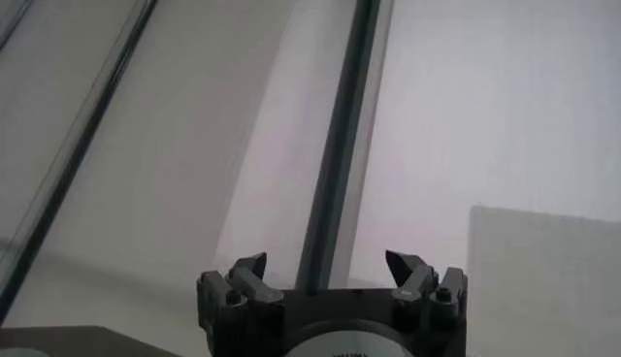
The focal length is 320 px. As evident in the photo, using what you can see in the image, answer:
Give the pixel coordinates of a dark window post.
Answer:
[340, 146]

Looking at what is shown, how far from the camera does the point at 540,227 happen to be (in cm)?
80.1

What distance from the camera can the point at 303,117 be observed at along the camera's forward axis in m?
1.100

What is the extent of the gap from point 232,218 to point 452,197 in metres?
0.685

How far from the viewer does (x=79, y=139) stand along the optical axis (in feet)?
4.407

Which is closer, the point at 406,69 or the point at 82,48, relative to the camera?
the point at 406,69

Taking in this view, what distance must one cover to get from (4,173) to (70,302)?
0.703m

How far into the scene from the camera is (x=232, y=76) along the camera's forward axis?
4.046ft

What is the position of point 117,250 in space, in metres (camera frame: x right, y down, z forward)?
(-0.707, 0.247, 1.152)

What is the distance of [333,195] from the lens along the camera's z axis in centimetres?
100.0

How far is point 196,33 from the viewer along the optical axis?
1.362 meters

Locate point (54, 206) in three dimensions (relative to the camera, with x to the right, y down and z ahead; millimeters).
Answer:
(-1031, 95, 1268)

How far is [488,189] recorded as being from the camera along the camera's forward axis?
868 millimetres

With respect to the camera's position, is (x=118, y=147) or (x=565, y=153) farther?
(x=118, y=147)

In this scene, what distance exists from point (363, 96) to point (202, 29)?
80.0cm

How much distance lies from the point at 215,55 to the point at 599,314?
142.6 centimetres

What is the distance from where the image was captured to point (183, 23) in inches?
55.25
